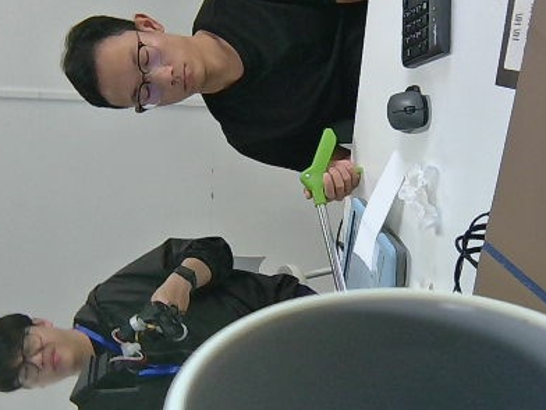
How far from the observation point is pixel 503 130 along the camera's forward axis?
2.565 feet

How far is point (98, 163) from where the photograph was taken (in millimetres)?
2455

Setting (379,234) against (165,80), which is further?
(165,80)

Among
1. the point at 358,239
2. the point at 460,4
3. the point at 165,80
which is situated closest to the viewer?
the point at 460,4

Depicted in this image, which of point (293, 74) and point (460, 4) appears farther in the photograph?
point (293, 74)

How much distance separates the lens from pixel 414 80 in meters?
1.021

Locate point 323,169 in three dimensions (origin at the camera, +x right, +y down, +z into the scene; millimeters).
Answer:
(99, -69, 1251)

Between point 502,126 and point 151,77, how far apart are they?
766 millimetres

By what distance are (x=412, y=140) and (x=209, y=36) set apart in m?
0.577

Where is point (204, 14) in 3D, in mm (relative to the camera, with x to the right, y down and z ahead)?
(-143, -402, 1411)

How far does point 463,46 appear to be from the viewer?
0.874 m

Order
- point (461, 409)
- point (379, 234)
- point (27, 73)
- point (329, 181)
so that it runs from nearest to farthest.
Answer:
point (461, 409)
point (379, 234)
point (329, 181)
point (27, 73)

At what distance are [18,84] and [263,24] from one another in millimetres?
1283

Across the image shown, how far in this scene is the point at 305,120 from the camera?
1.427 m

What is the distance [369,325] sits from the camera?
14.0cm

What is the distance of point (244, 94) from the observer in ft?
4.714

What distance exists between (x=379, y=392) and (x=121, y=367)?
1.300m

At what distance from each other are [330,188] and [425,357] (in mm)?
1101

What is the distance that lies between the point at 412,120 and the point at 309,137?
490mm

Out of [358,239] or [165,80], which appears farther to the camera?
[165,80]

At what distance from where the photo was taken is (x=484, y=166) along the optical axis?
822 mm

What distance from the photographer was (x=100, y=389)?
131.9 cm

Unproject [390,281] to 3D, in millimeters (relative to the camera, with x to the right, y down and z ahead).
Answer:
(194, 125, 1043)
